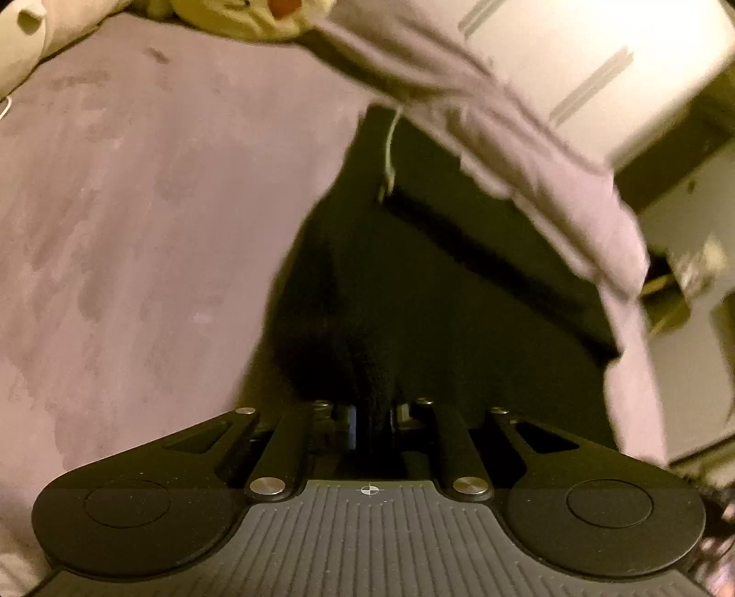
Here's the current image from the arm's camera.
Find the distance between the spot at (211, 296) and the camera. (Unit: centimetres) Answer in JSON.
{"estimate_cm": 22.0}
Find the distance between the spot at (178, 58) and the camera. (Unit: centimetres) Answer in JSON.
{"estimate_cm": 31.9}
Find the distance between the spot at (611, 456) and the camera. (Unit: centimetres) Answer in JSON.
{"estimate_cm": 6.0}
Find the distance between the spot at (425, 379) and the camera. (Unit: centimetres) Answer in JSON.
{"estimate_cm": 26.2}
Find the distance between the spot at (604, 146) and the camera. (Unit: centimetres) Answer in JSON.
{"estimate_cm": 171.9}
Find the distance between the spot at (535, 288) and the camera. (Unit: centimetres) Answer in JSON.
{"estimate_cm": 44.5}
